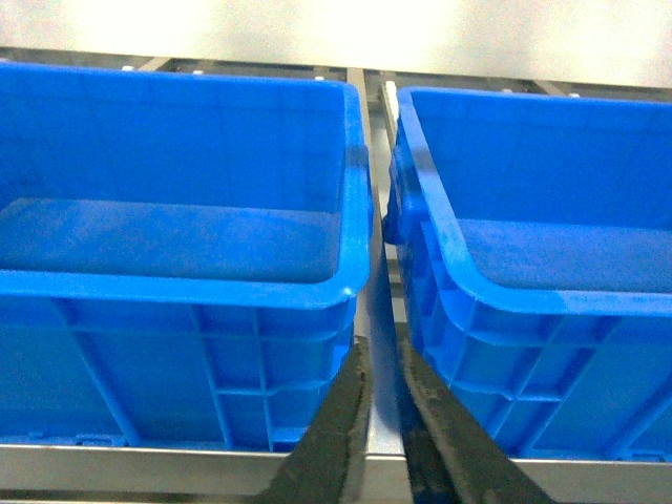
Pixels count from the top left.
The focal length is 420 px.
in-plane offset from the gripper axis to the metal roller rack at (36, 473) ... 21.3 centimeters to the left, 18.8 centimeters down
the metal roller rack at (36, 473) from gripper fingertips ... 29.9 centimeters
